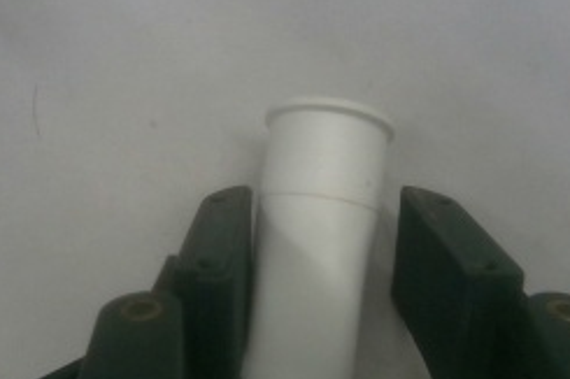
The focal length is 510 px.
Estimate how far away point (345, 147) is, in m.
0.092
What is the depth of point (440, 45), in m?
0.124
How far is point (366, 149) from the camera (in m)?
0.094
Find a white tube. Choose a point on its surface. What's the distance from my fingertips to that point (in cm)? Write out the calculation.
Where the fingertips would meet: pixel (318, 220), depth ≈ 11.2 cm
White tube: pixel (329, 133), depth ≈ 9.3 cm
Forward = object depth - fingertip depth = 9.3 - 11.2 = -1.9 cm
Right of the fingertips ≈ 0.0 cm
Down from the fingertips ≈ -1.7 cm
Total distance = sqrt(forward^2 + right^2 + down^2) = sqrt((-1.9)^2 + 0.0^2 + (-1.7)^2) = 2.5 cm
